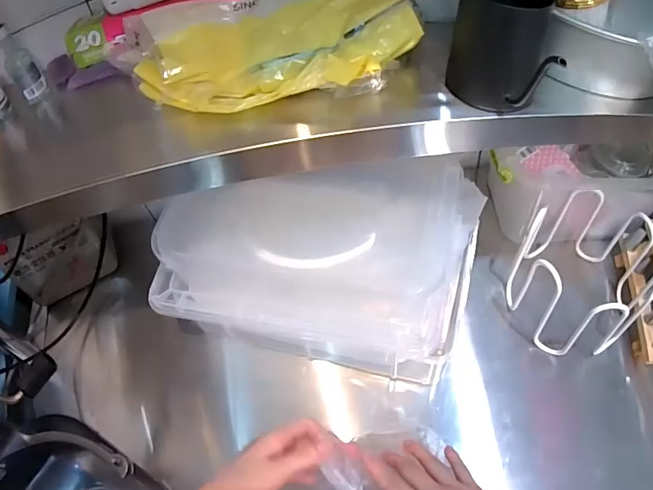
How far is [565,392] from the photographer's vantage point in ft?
1.982

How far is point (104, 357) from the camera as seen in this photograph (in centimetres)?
95.6

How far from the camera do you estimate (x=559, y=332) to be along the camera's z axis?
62.9cm

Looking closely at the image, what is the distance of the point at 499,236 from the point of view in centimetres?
70.3

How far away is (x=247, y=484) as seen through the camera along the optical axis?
366mm

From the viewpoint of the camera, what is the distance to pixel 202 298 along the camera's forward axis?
0.585 metres

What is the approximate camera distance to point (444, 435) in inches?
50.62

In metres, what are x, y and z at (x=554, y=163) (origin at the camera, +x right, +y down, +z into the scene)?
(0.310, -0.121, 0.638)

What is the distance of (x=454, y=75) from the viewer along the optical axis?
1.291ft

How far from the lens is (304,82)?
0.397 m
